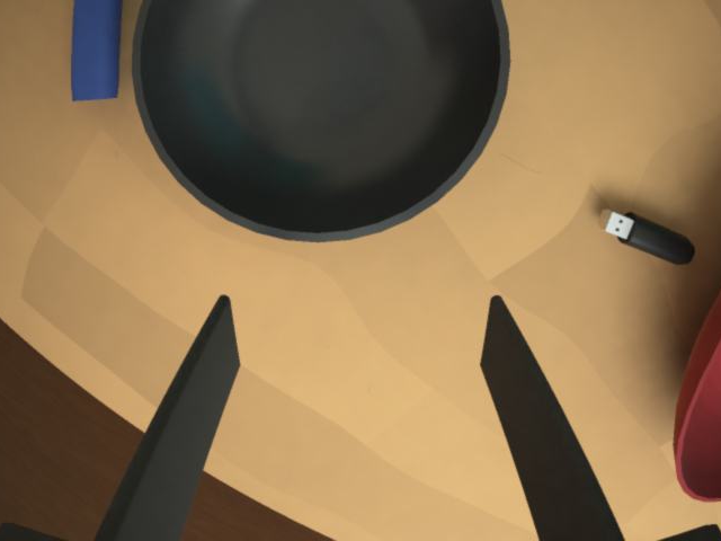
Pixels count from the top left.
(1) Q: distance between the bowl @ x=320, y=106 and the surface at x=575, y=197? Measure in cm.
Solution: ~10 centimeters
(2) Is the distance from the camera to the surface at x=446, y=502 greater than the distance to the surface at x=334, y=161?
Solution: yes
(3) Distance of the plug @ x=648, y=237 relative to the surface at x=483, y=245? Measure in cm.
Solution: ~7 centimeters
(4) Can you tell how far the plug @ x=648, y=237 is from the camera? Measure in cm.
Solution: ~15 centimeters
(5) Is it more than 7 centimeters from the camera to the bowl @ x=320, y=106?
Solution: yes
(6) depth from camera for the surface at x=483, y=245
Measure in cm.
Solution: ~17 centimeters
